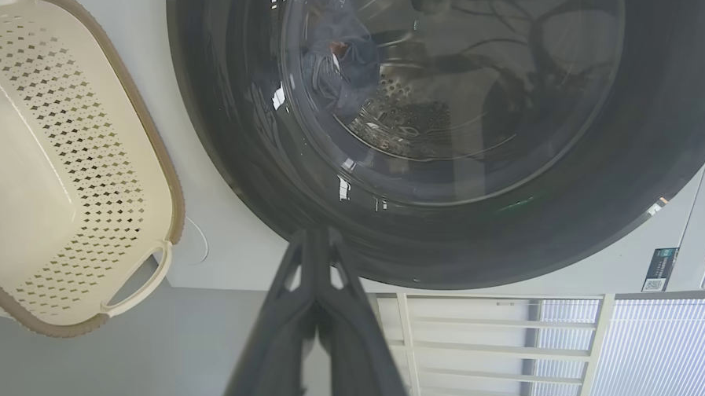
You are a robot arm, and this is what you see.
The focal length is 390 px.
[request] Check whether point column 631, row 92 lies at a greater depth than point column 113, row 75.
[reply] nope
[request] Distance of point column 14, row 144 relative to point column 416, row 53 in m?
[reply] 0.433 meters
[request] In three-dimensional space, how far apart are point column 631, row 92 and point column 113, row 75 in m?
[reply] 0.476 meters
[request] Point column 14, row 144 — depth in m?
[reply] 0.375 meters
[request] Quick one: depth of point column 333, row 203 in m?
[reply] 0.394 meters
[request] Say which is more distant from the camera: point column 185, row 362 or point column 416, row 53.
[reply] point column 185, row 362
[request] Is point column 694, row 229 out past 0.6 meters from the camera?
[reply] nope
